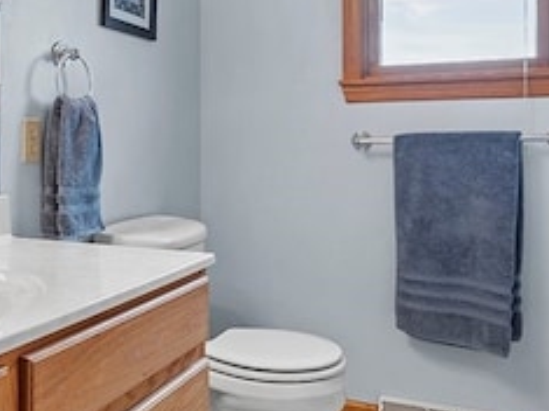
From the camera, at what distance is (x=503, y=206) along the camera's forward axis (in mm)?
2385

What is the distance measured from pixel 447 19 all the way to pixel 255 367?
1353 millimetres

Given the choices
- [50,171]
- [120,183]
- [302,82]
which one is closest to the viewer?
[50,171]

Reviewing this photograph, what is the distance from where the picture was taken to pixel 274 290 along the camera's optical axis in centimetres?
272

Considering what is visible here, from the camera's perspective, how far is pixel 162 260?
4.45 ft

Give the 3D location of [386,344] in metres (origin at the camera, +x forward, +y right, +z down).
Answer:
(2.62, 0.37, 0.48)

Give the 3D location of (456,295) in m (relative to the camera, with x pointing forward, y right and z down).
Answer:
(2.43, 0.57, 0.28)

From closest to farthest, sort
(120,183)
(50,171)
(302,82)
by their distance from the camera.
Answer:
(50,171)
(120,183)
(302,82)

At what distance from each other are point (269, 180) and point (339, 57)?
0.53 m

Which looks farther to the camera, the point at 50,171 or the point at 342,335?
the point at 342,335

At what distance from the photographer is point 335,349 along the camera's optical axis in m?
2.12

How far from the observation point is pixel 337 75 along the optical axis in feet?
8.45

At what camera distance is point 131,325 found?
1.13 m

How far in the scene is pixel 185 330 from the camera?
133 cm

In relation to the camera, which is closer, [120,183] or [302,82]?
[120,183]

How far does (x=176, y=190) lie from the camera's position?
256 centimetres

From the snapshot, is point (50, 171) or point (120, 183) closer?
point (50, 171)

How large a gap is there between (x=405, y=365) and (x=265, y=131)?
96cm

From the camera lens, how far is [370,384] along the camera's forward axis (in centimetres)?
265

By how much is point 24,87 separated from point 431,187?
1.38m

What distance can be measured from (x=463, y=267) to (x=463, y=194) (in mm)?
233

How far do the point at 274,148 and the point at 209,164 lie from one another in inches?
10.8

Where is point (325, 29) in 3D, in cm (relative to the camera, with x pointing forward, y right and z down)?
(258, 18, -65)
